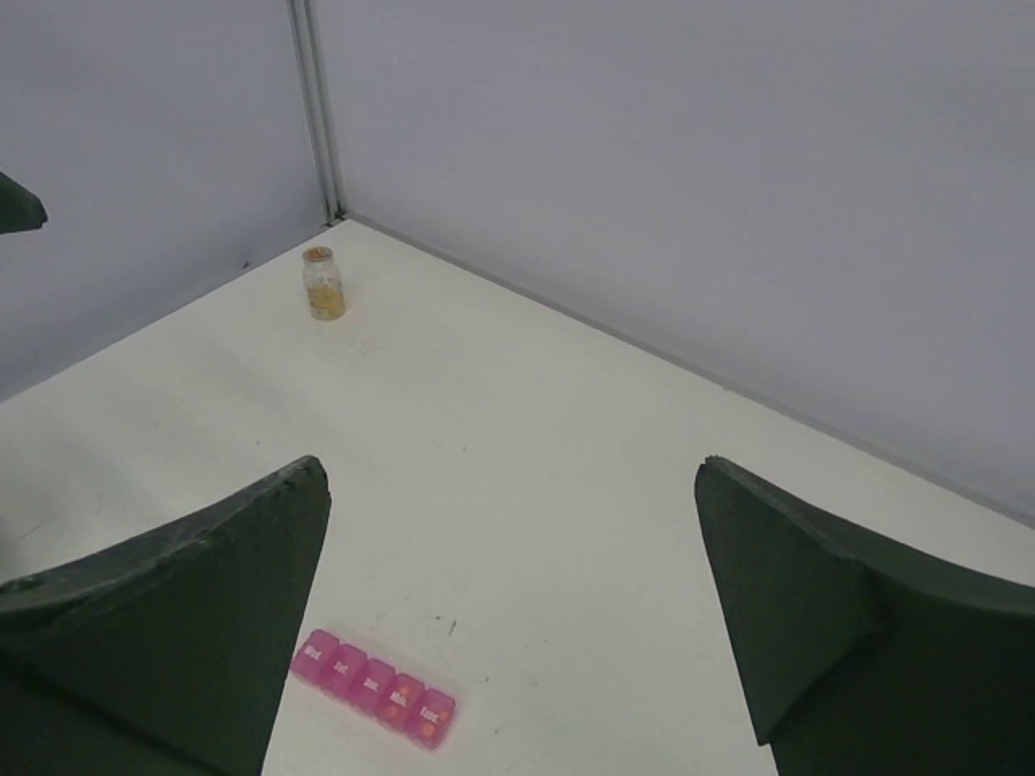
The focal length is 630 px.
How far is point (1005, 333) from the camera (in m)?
0.627
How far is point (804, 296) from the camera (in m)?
0.725
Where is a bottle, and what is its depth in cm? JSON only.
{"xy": [321, 275], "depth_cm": 83.9}
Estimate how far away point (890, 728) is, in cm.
7.4
